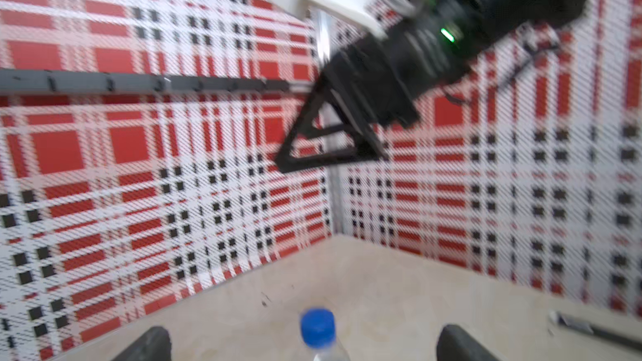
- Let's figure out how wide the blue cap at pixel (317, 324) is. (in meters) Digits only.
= 0.031
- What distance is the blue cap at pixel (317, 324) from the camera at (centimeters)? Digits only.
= 24.8
